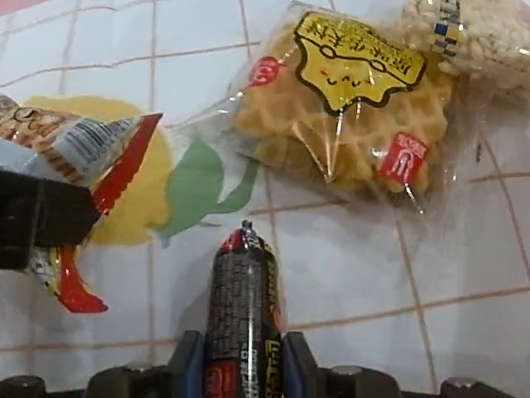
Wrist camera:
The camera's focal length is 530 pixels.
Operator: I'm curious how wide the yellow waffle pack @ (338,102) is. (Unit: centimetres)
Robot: approx. 8.0 centimeters
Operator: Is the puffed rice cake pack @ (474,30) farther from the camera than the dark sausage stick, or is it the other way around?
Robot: the puffed rice cake pack
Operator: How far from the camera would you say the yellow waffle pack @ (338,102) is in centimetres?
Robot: approx. 19.3 centimeters
